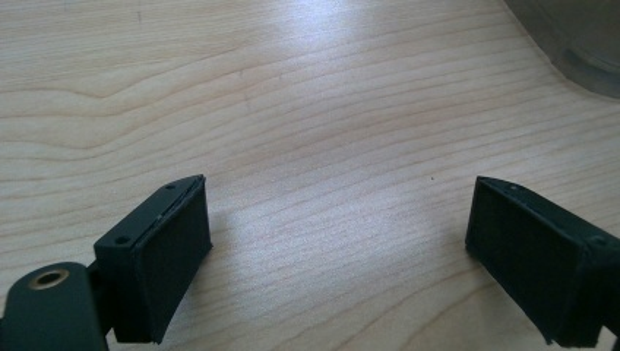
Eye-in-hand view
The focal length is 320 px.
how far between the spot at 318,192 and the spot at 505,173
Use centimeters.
6.8 centimeters
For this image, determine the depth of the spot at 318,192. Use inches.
4.3 inches
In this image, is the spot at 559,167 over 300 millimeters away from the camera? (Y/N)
N
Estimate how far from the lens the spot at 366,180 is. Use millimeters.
111 millimeters
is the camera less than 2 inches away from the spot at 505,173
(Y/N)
N
